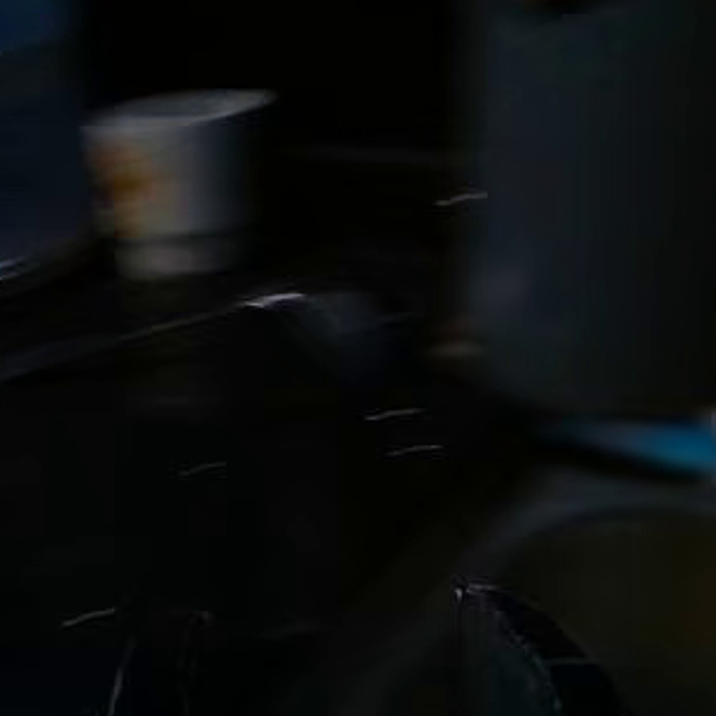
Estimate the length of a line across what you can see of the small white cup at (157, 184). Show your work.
True size ≈ 8.3 cm
Opposite edges: (99, 184), (248, 184)
Size in the image = 248 − 99 = 149 px
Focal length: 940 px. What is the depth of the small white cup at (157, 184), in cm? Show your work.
Depth = focal length × true size ÷ size in the image = 940 × 8.3 ÷ 149 = 52.4 cm
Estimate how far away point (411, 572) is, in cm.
30.7
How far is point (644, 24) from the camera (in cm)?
27.9
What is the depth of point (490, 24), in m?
0.316
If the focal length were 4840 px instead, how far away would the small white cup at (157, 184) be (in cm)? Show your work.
Depth = focal length × true size ÷ size in the image = 4840 × 8.3 ÷ 149 = 269.6 cm
